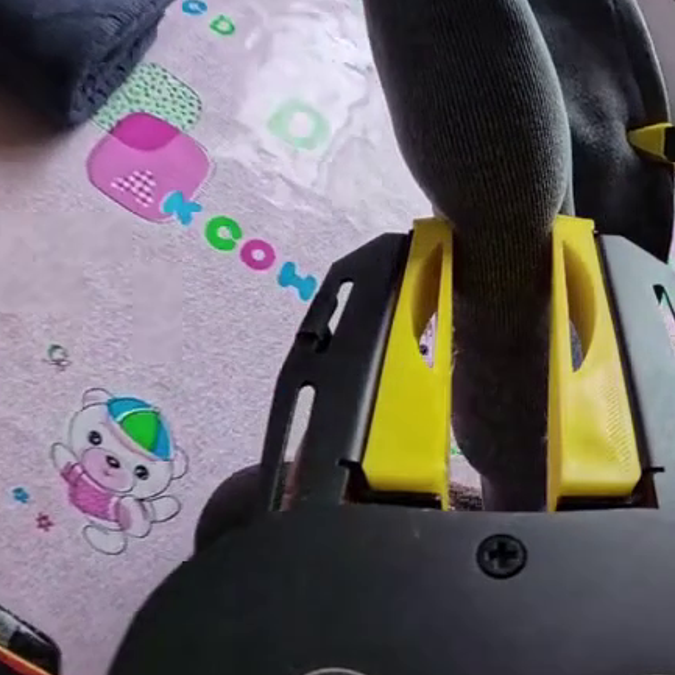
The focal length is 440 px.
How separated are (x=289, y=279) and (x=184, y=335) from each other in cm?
16.9

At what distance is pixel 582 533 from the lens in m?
0.05

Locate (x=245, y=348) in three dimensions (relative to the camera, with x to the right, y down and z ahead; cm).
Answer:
(-12.2, 1.7, 59.6)

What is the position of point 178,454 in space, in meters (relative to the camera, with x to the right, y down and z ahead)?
(-0.193, 0.142, 0.526)

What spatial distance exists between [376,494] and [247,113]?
748 mm

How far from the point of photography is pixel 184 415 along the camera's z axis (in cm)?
54.3

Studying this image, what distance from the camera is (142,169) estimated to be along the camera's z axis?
595 mm

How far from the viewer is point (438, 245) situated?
4.15 inches

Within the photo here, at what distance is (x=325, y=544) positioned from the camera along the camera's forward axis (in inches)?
2.36

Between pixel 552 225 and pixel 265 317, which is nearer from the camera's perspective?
pixel 552 225

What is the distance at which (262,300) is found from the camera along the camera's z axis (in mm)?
622

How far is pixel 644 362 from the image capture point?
6.9cm

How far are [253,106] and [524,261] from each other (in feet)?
2.38

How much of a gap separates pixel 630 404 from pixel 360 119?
838 millimetres

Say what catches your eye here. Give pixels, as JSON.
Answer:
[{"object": "gray sweater", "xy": [466, 88]}, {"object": "folded dark blue garment", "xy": [64, 2]}]

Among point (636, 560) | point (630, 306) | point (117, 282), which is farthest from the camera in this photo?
point (117, 282)

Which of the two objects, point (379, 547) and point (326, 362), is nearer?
point (379, 547)

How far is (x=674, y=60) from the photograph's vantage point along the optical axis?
113.3cm
